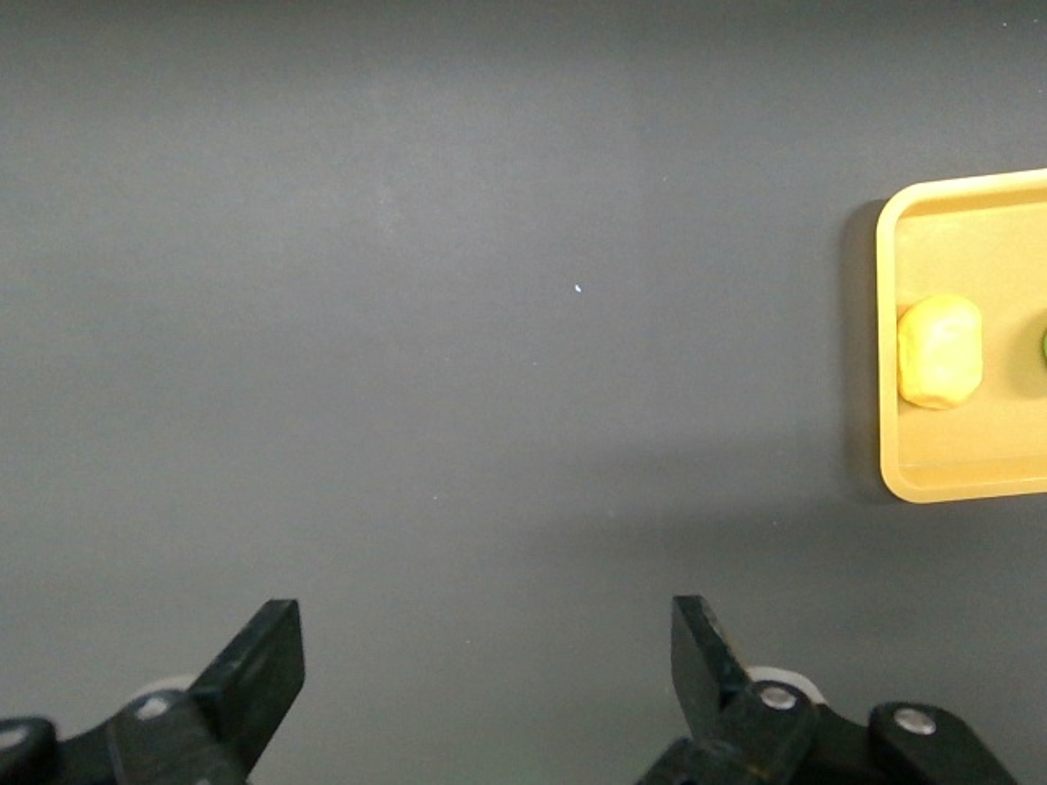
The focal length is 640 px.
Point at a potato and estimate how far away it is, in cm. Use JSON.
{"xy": [938, 350], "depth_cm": 49.2}
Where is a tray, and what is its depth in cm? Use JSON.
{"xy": [984, 229], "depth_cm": 52.2}
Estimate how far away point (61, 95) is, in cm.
52.8
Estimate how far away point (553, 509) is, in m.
0.574
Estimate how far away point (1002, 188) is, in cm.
49.6
